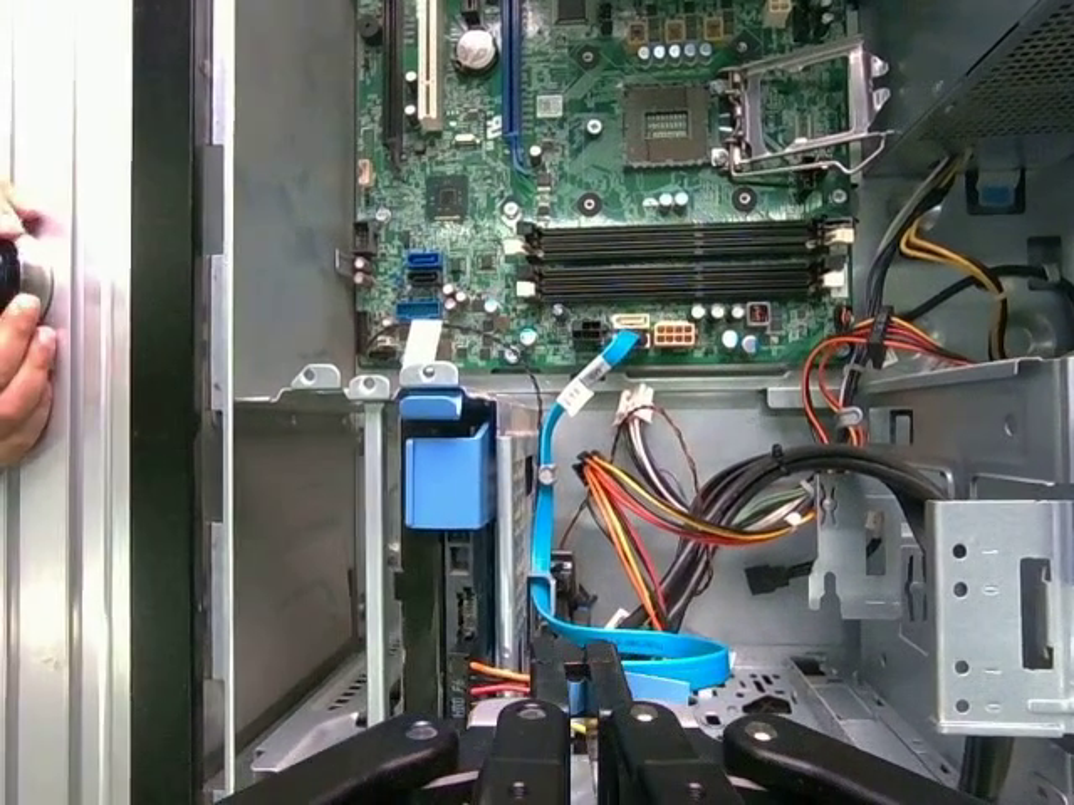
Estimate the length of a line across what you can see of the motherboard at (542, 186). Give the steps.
Actual span ≈ 24.2 cm
Edges: (358, 186), (851, 186)
Apparent span = 851 - 358 = 493 px
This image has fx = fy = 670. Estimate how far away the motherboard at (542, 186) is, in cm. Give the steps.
Depth = focal length * actual span / apparent span = 670 * 24.2 / 493 = 32.9 cm
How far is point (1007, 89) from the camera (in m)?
0.241
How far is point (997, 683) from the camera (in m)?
0.169
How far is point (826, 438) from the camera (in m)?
0.300
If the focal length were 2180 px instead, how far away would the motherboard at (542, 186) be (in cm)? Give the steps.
Depth = focal length * actual span / apparent span = 2180 * 24.2 / 493 = 107.0 cm
